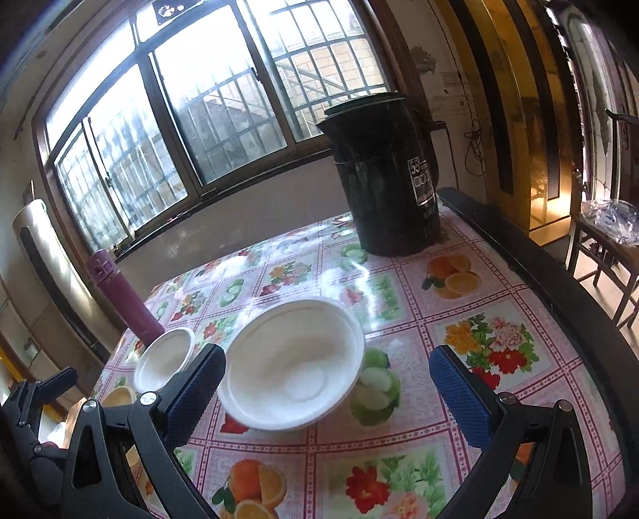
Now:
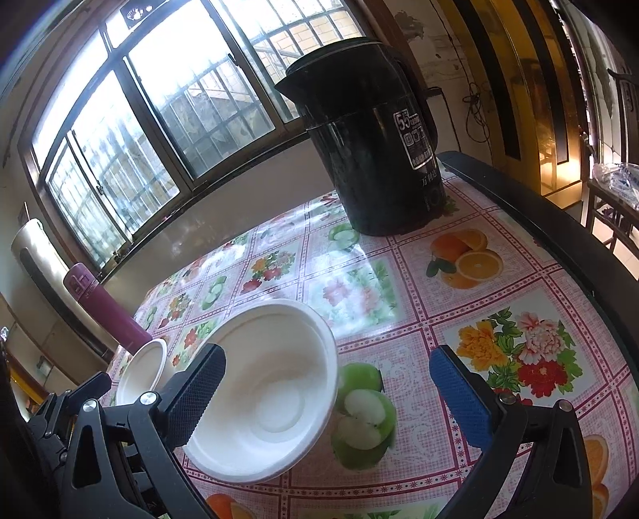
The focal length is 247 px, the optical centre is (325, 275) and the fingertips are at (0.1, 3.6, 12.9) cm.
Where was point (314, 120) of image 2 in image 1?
[341, 157]
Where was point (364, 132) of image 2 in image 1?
[383, 173]
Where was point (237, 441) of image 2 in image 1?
[268, 409]
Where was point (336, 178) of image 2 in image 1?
[354, 206]
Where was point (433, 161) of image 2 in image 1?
[434, 198]
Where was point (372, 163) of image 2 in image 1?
[386, 198]
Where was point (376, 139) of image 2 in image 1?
[391, 179]
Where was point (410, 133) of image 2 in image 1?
[419, 176]
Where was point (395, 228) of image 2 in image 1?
[398, 251]
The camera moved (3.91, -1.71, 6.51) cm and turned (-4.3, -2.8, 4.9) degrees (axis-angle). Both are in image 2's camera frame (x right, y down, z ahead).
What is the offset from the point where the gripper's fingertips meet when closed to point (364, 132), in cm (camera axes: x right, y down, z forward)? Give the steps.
In image 1: (383, 173)
Lens distortion: noticeable, but triangulation still works here
With the camera's turn undone = (383, 173) rotated by (4.3, 2.8, -4.9) degrees = (388, 144)
Parallax in x = 388 - 364 = 24 px
Pixels from centre = 388 - 325 = 63 px
Depth = (focal length * move right - pixels from centre * move ahead) / parallax = (247 * 3.91 - 63 * 6.51) / 24 = (965.77 - 410.13) / 24 = 555.64 / 24 = 23.2 cm
Right of the camera ~ 4.2 cm
Down from the camera ~ -15.5 cm
Offset = (right, down, depth) - fingertips = (4.2, -15.5, 23.2) - (0.1, 3.6, 12.9) = (4.1, -19.1, 10.3) cm
Is that point where the fingertips would close? no
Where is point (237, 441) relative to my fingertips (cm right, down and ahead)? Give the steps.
In image 1: (268, 409)
Lens distortion: too large to triangulate
Depth by eye ~ 16.0 cm
Right of the camera ~ -7.3 cm
Down from the camera ~ 13.7 cm
Offset = (right, down, depth) - fingertips = (-7.3, 13.7, 16.0) - (0.1, 3.6, 12.9) = (-7.4, 10.1, 3.1) cm
Is that point where the fingertips would close? no
